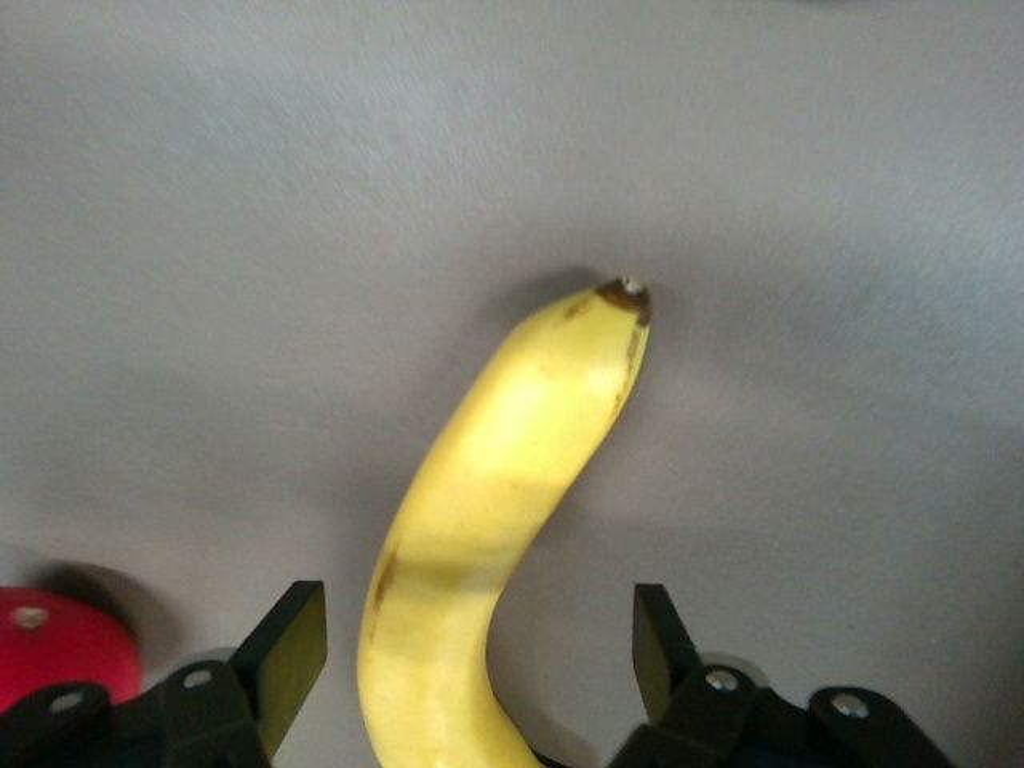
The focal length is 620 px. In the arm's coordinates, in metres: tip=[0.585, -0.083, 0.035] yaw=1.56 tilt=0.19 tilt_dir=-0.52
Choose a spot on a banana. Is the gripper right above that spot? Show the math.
Banana: pixel (514, 466)
Where the gripper would land: (481, 611)
Offset right in the image ≈ 0.011 m
Offset up in the image ≈ 0.044 m
Image right, in the arm's axes = (cos(yaw), sin(yaw)) = (cos(1.56), sin(1.56)) = (0.011, 1.000)
Image up, in the arm's axes = (-sin(yaw), cos(yaw)) = (-1.000, 0.011)
Move = offset right * image right + offset up * image up = 0.011 * (0.011, 1.000) + 0.044 * (-1.000, 0.011) = (-0.044, 0.011) m
New position = tip + move = (0.585, -0.083) + (-0.044, 0.011) = (0.541, -0.072) m
Distance to move = sqrt((-0.044)^2 + 0.011^2) = 0.045 m
Lined up (within 0.02 m)? 0.045 >= 0.02, so no
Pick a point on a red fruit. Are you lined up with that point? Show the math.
Red fruit: pixel (50, 639)
Where the gripper would land: (481, 611)
Offset right in the image ≈ -0.134 m
Offset up in the image ≈ -0.016 m
Image right, in the arm's axes = (cos(yaw), sin(yaw)) = (cos(1.56), sin(1.56)) = (0.011, 1.000)
Image up, in the arm's axes = (-sin(yaw), cos(yaw)) = (-1.000, 0.011)
Move = offset right * image right + offset up * image up = -0.134 * (0.011, 1.000) + (-0.016) * (-1.000, 0.011) = (0.015, -0.134) m
New position = tip + move = (0.585, -0.083) + (0.015, -0.134) = (0.600, -0.217) m
Distance to move = sqrt(0.015^2 + (-0.134)^2) = 0.135 m
Lined up (within 0.02 m)? 0.135 >= 0.02, so no
